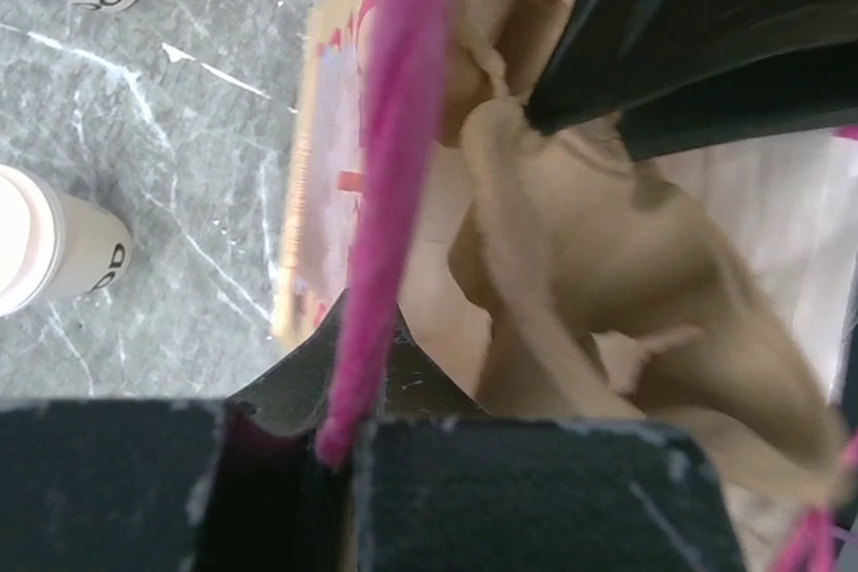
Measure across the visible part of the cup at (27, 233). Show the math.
Physical span ≈ 7.6 cm
Edge pixels: (27, 172), (27, 304)
Span in the image = 304 - 172 = 132 px
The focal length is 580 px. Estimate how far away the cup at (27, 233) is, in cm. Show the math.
Depth = focal length · physical span / span in the image = 580 · 7.6 / 132 = 33.4 cm
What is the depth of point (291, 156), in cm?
43.4
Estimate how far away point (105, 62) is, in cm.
45.3
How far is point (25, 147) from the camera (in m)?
0.453
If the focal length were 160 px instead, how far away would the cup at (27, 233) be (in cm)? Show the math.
Depth = focal length · physical span / span in the image = 160 · 7.6 / 132 = 9.2 cm
